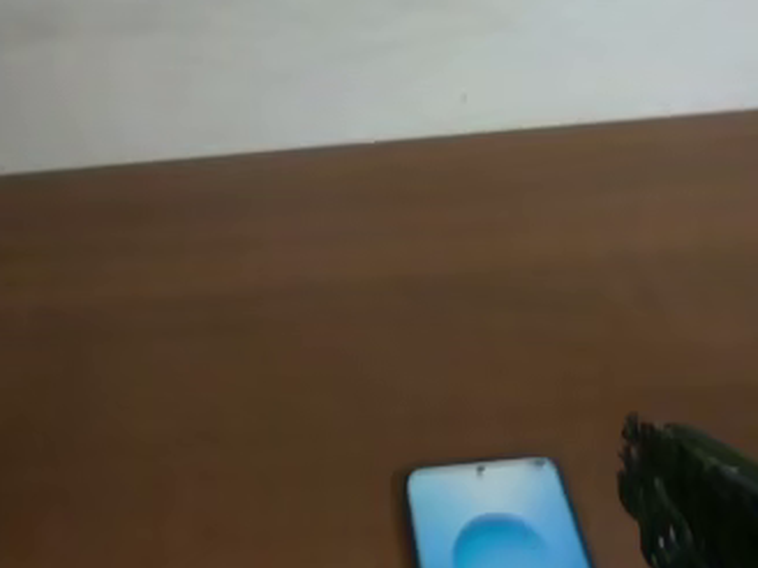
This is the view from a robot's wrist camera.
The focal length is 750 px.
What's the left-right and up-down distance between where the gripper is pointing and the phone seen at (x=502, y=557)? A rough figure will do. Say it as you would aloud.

ninety-one millimetres to the right, two hundred twenty-five millimetres down

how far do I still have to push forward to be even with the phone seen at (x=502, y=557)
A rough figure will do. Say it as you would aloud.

one hundred fifty-nine millimetres

